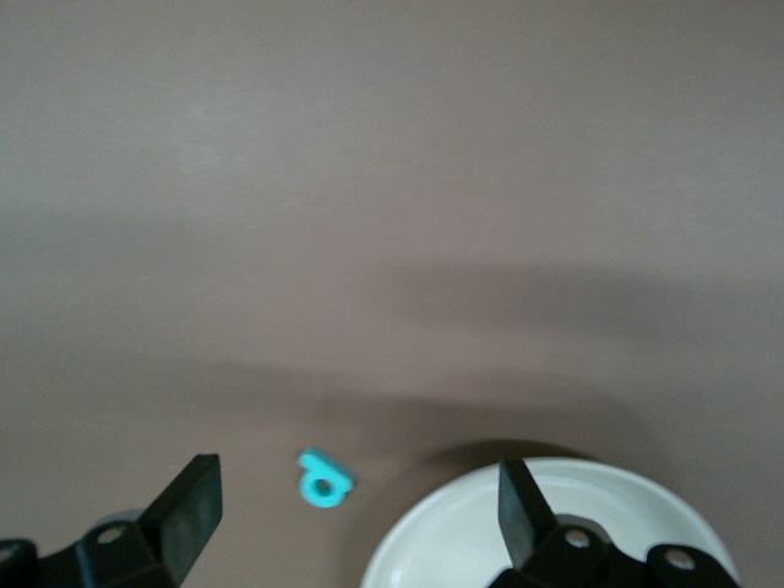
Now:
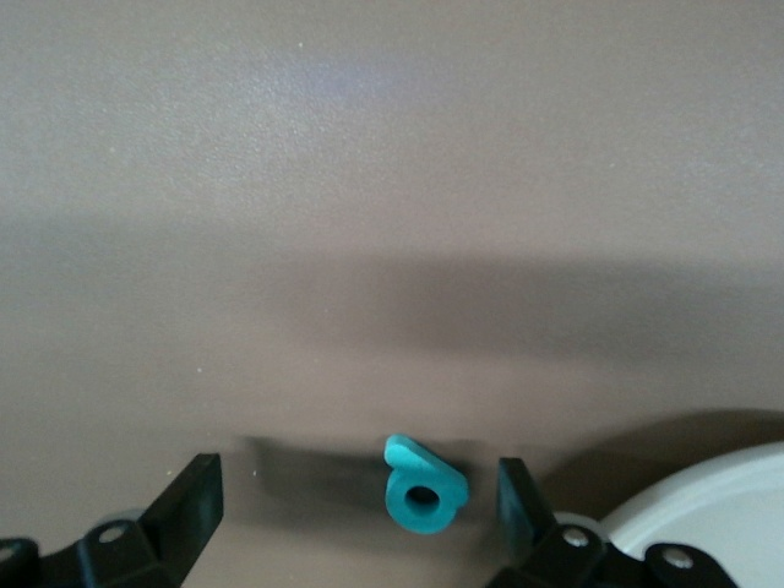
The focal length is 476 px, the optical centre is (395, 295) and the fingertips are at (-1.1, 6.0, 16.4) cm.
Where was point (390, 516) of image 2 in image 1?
[301, 496]
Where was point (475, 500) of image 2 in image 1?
[358, 488]
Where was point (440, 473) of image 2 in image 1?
[337, 472]
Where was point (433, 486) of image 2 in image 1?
[331, 479]
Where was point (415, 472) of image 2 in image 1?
[320, 471]
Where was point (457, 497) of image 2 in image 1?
[346, 486]
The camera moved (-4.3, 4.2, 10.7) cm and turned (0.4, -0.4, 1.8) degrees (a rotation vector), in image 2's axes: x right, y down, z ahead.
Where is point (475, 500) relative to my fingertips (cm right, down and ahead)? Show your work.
Match in image 1: (358, 488)
Lens distortion: small
Without the rotation = (358, 488) rotated by (-0.4, 0.4, -1.8) degrees = (367, 493)
Shift in x = 367 − 475 = -108 px
Pixels from centre = 367 − 395 = -28 px
Depth = (focal length × move right − pixels from centre × move ahead) / shift = (476 × (-4.3) − (-28) × 10.7) / (-108) = (-2046.8 − (-299.6)) / (-108) = -1747.2 / (-108) = 16.2 cm
Right of the camera = (x − centre x) × depth / focal length = (475 − 395) × 16.2 / 476 = 2.7 cm
Down from the camera = (y − centre y) × depth / focal length = (500 − 295) × 16.2 / 476 = 7.0 cm
From the fingertips = (right, down, depth) − fingertips = (2.7, 7.0, 16.2) − (-1.1, 6.0, 16.4) = (3.8, 1.0, -0.2) cm
Would the fingertips close on that exact spot? maybe
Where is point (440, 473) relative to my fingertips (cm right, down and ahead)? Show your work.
Match in image 1: (337, 472)
Lens distortion: small
Without the rotation = (337, 472) rotated by (-0.4, 0.4, -1.8) degrees = (346, 477)
Shift in x = 346 − 440 = -94 px
Pixels from centre = 346 − 395 = -49 px
Depth = (focal length × move right − pixels from centre × move ahead) / shift = (476 × (-4.3) − (-49) × 10.7) / (-94) = (-2046.8 − (-524.3)) / (-94) = -1522.5 / (-94) = 16.2 cm
Right of the camera = (x − centre x) × depth / focal length = (440 − 395) × 16.2 / 476 = 1.5 cm
Down from the camera = (y − centre y) × depth / focal length = (473 − 295) × 16.2 / 476 = 6.1 cm
From the fingertips = (right, down, depth) − fingertips = (1.5, 6.1, 16.2) − (-1.1, 6.0, 16.4) = (2.6, 0.1, -0.2) cm
Would the fingertips close on that exact spot? maybe
